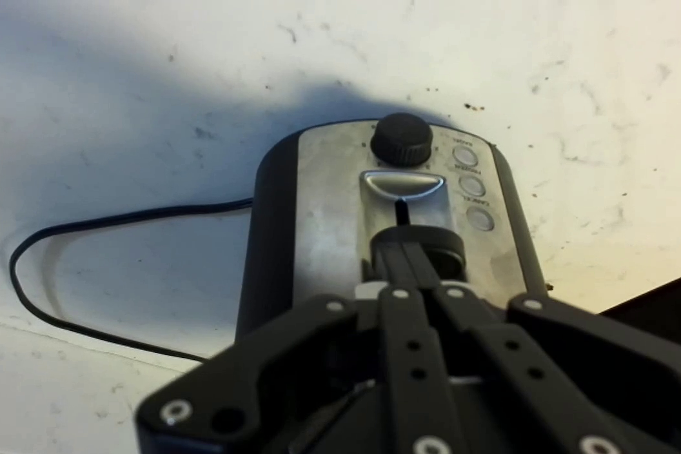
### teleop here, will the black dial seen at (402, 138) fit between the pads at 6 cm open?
Yes.

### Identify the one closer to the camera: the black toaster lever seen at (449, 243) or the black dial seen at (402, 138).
The black toaster lever.

